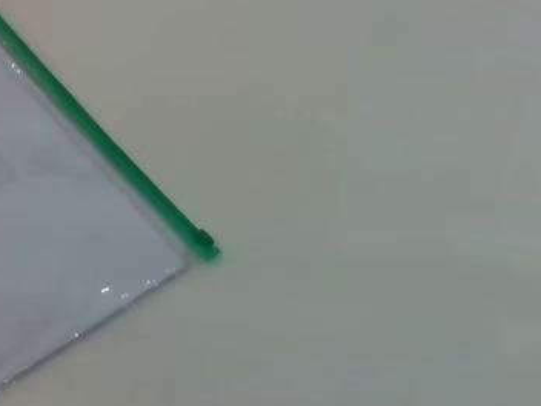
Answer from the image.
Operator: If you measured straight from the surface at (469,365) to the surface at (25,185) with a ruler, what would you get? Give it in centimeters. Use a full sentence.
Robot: The vector from the surface at (469,365) to the surface at (25,185) has a length of 28.1 centimeters.
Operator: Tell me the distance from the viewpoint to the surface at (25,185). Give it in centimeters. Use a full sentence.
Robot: The surface at (25,185) lies at roughly 57.1 centimeters from the camera.
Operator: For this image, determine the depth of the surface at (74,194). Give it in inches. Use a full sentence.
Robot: The surface at (74,194) is at a depth of 22.4 inches.
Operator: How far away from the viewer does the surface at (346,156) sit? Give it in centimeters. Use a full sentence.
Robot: The surface at (346,156) appears at a camera distance of 59.4 centimeters.
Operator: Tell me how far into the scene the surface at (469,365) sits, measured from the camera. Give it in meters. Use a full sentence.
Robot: The distance from the camera to the surface at (469,365) is 0.510 meters.
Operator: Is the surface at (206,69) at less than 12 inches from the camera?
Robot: No
